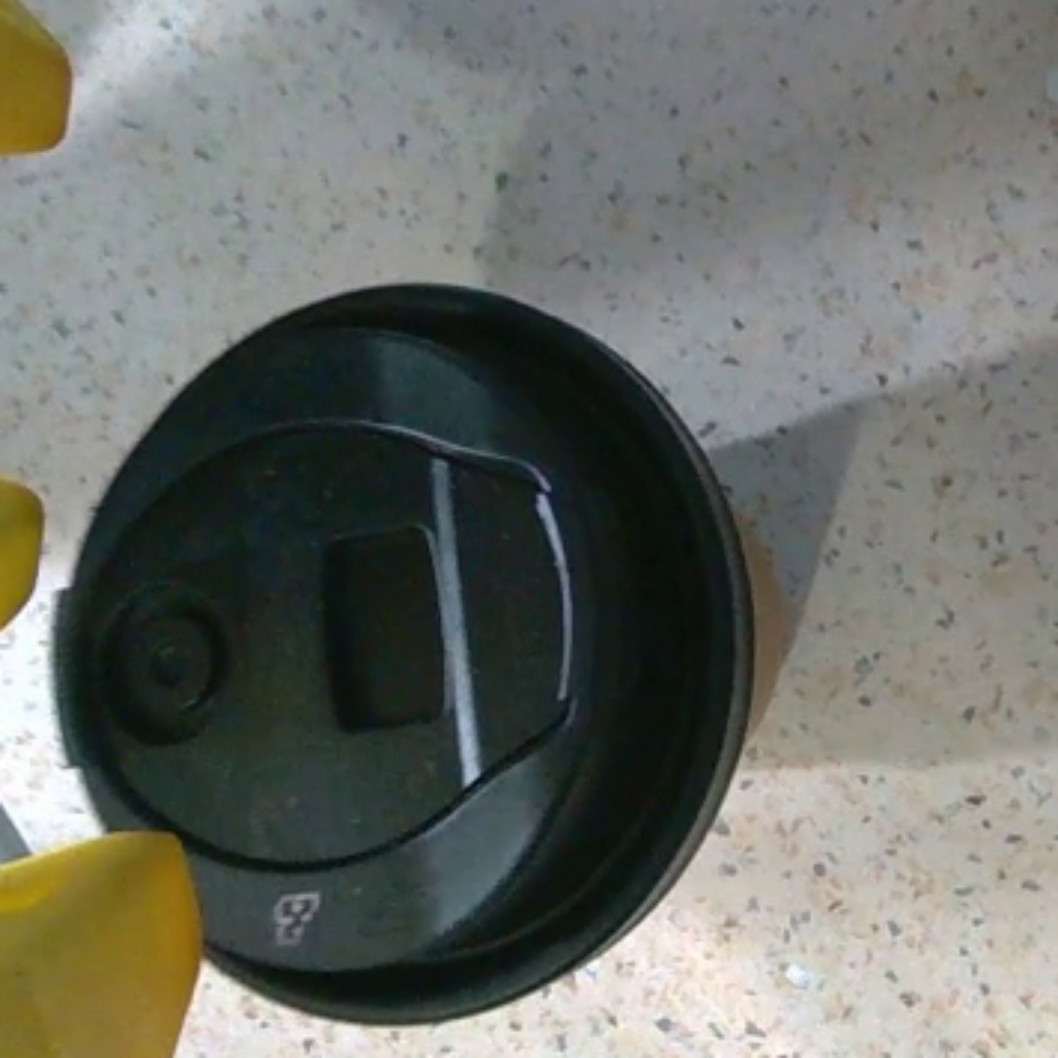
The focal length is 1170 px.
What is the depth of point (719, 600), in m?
0.13
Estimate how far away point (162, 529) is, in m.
0.14
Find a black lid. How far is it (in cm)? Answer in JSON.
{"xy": [403, 624], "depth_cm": 12.8}
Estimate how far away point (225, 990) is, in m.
0.25
